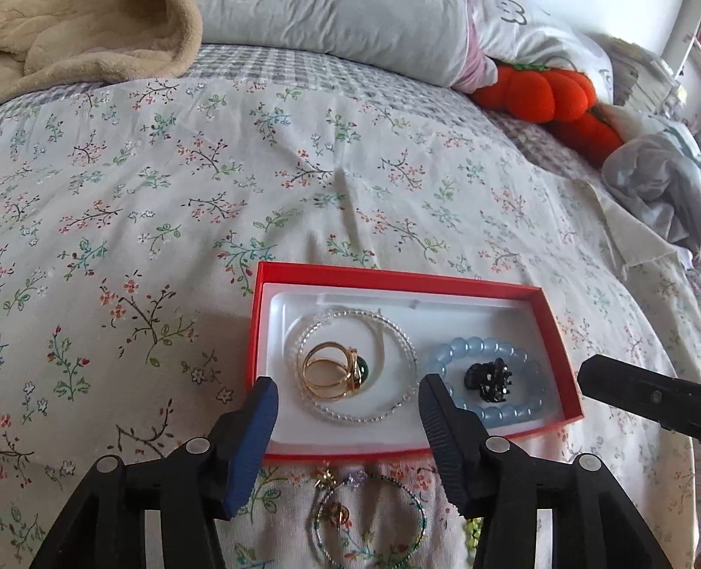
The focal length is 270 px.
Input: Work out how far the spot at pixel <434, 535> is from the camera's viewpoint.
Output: About 0.137 meters.
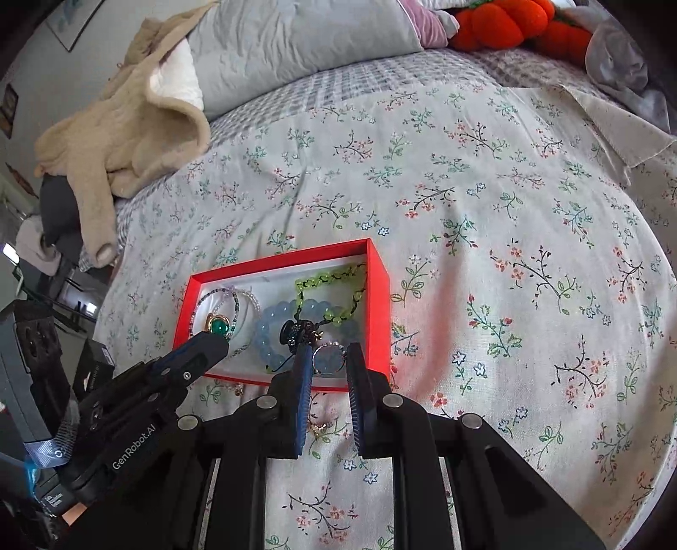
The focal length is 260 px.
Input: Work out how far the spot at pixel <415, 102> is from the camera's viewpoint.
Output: About 0.301 meters.
